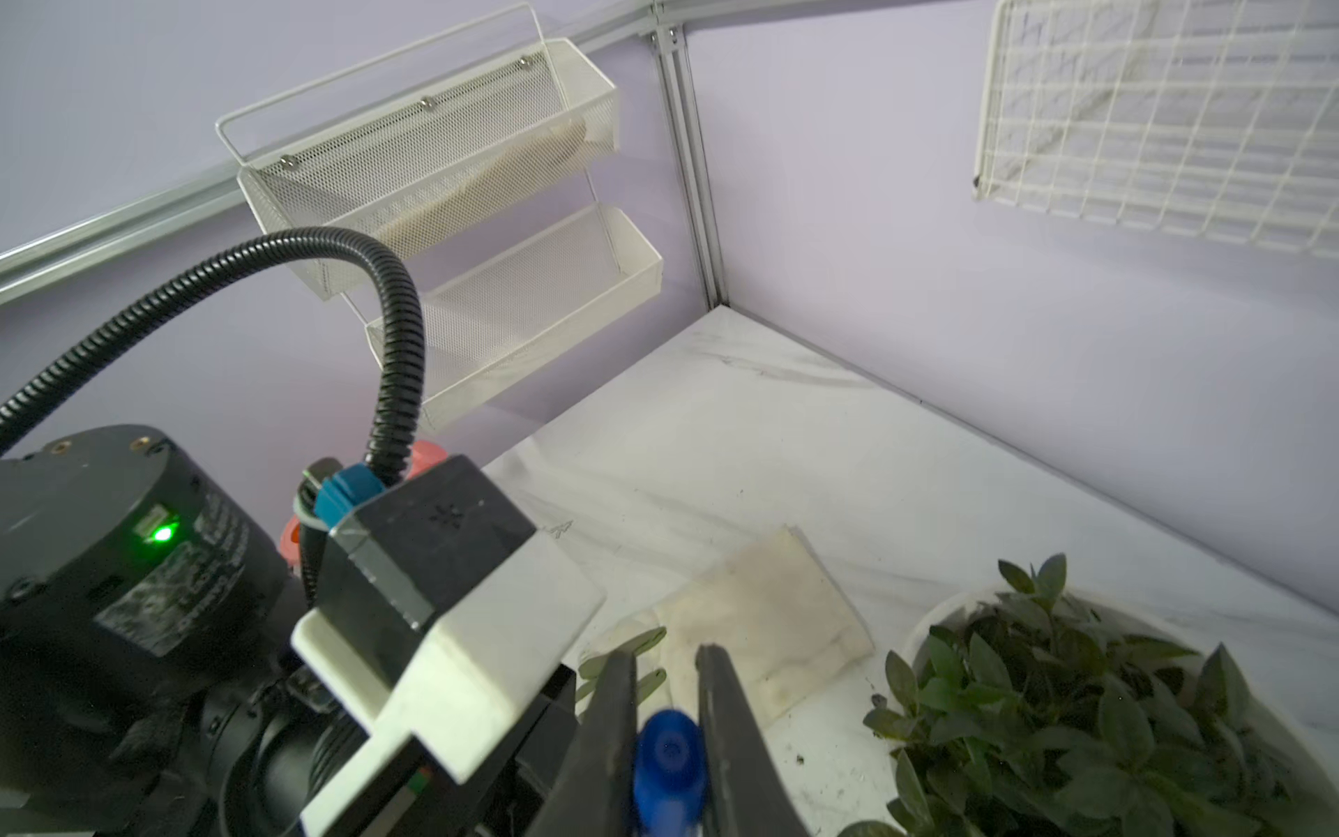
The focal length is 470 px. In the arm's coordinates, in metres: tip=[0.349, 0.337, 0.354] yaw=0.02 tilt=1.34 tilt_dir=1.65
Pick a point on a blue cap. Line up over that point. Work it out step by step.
Blue cap: at (667, 754)
Going straight down, the gripper lands: below the image
Offset right in the image ≈ 0.006 m
Offset up in the image ≈ -0.017 m (as if seen from straight overhead; perspective puts the point's pixel above the landing spot)
Image right, in the arm's axes = (cos(yaw), sin(yaw)) = (cos(0.02), sin(0.02)) = (1.000, 0.020)
Image up, in the arm's axes = (-sin(yaw), cos(yaw)) = (-0.020, 1.000)
Move = offset right × image right + offset up × image up = 0.006 × (1.000, 0.020) + (-0.017) × (-0.020, 1.000) = (0.006, -0.017) m
Goal = tip + move = (0.349, 0.337) + (0.006, -0.017) = (0.355, 0.320) m
Length of the move = √(0.006² + (-0.017)²) = 0.018 m
Lined up already (within 0.02 m)? 0.018 < 0.02, so yes
